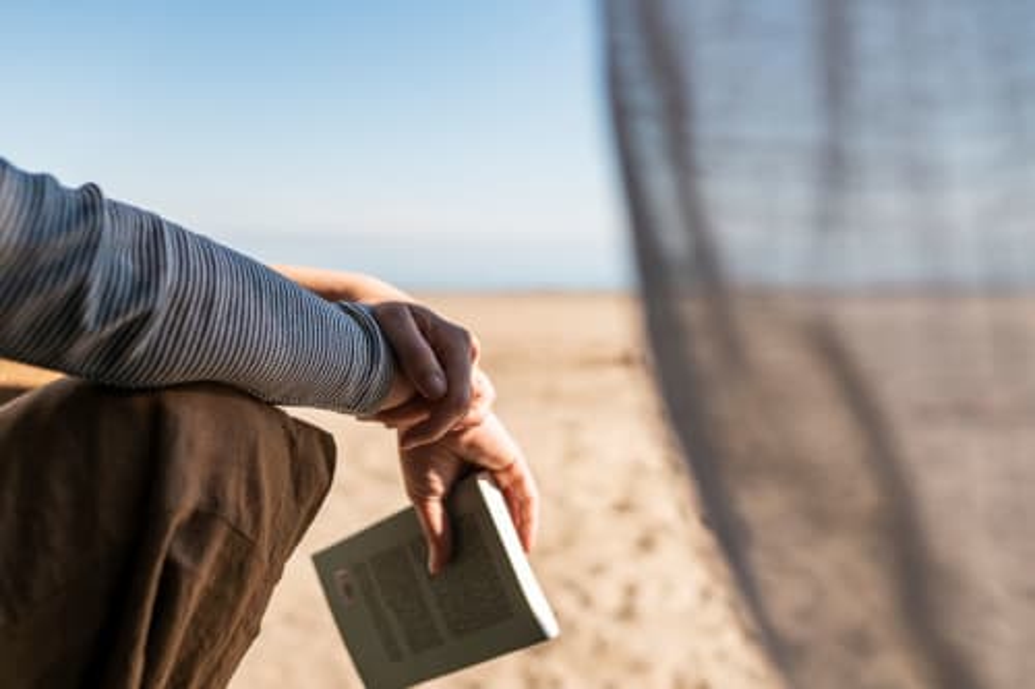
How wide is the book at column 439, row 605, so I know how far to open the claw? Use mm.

about 120 mm

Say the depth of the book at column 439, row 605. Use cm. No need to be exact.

about 146 cm

